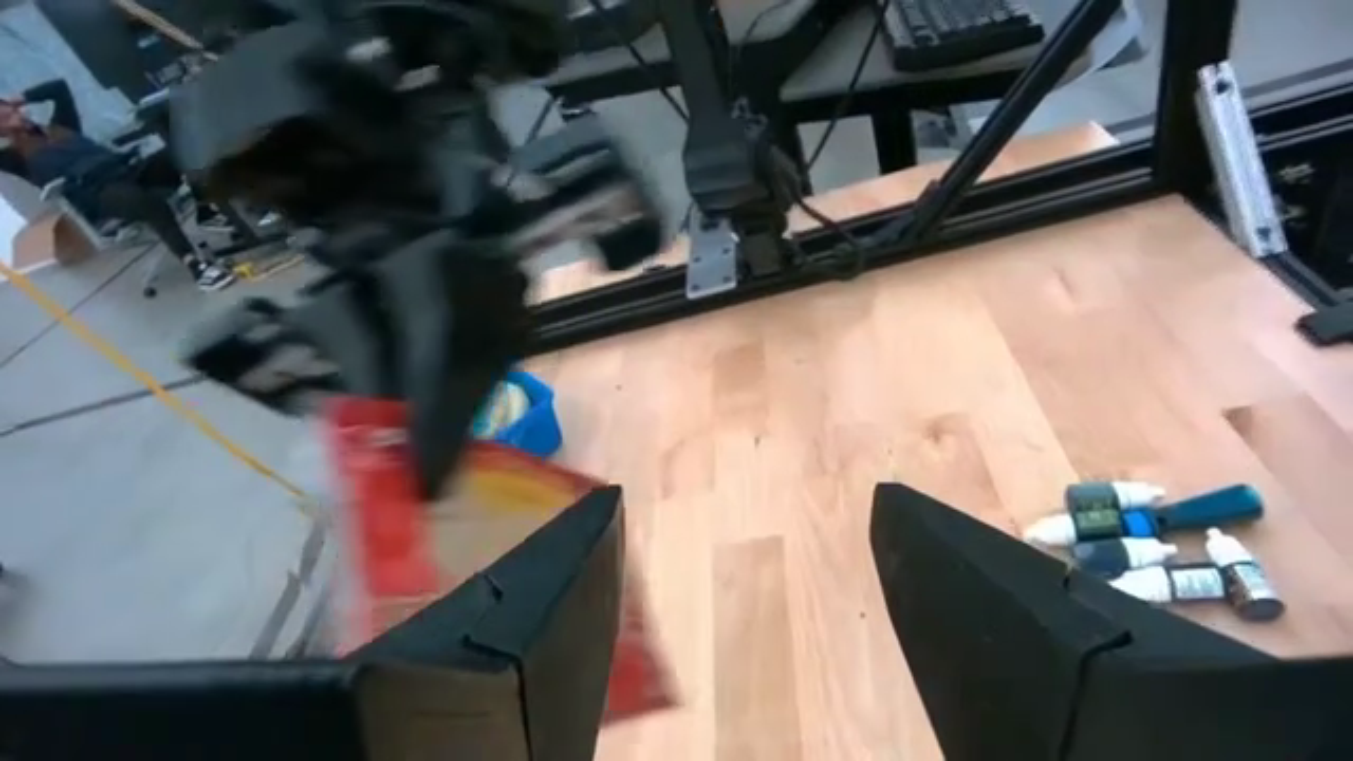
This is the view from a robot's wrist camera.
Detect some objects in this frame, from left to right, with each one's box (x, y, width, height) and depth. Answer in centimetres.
- cardboard box: [13, 209, 82, 62], 507.2 cm
- blue bowl: [493, 370, 69, 89], 56.8 cm
- small dropper bottle: [1072, 537, 108, 42], 35.5 cm
- small dropper bottle: [1110, 562, 116, 43], 33.6 cm
- small dropper bottle: [1205, 528, 80, 93], 32.3 cm

